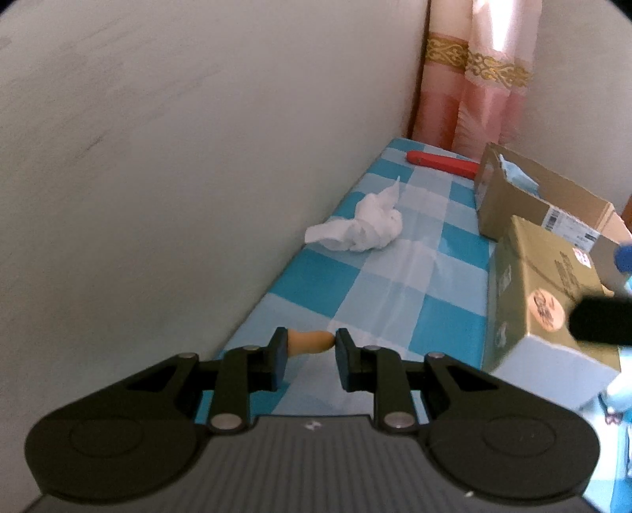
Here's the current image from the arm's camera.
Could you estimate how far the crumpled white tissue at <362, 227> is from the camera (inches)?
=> I'd estimate 9.3 in.
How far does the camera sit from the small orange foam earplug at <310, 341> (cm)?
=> Depth: 14.5 cm.
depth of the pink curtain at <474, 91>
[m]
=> That's 0.412 m.
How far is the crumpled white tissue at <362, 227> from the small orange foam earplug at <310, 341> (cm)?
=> About 12.2 cm.
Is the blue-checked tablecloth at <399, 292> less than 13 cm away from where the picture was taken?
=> no
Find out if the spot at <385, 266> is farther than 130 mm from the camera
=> yes
